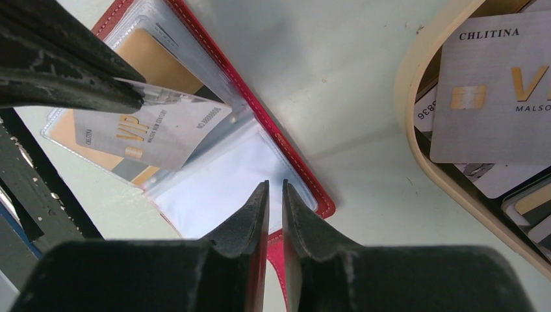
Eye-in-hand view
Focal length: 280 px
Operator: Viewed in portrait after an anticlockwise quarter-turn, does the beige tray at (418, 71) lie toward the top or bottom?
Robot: top
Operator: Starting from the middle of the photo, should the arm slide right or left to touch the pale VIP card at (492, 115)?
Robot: right
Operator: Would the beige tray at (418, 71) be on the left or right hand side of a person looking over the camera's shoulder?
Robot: right
